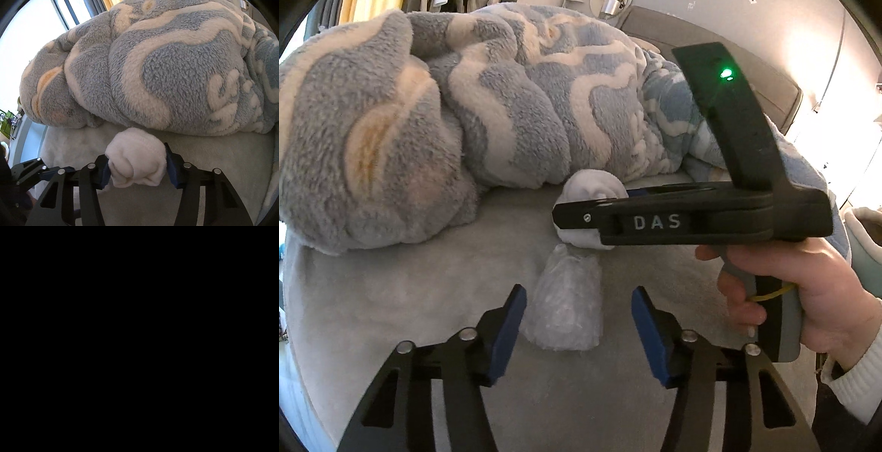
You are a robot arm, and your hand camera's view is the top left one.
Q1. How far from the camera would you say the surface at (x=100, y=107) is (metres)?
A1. About 0.097 m from the camera.

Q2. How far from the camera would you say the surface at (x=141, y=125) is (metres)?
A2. About 0.103 m from the camera.

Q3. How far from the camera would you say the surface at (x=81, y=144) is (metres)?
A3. About 0.153 m from the camera.

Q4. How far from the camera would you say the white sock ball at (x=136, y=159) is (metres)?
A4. About 0.084 m from the camera.

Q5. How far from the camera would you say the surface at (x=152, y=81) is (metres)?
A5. About 0.076 m from the camera.

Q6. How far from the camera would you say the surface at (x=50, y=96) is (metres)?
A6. About 0.102 m from the camera.

